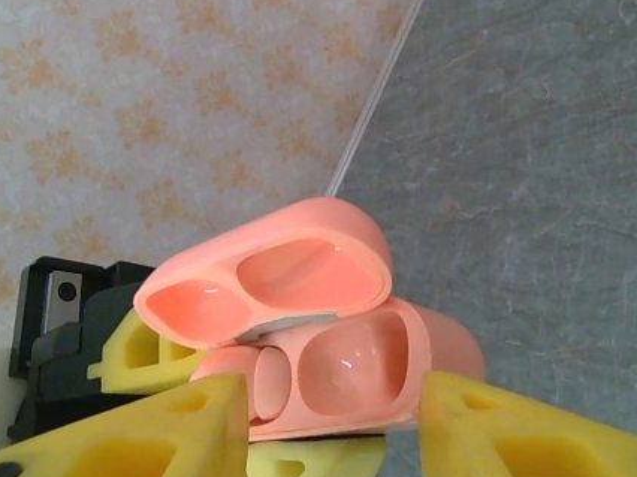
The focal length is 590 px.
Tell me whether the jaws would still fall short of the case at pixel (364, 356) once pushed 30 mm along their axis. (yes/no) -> no
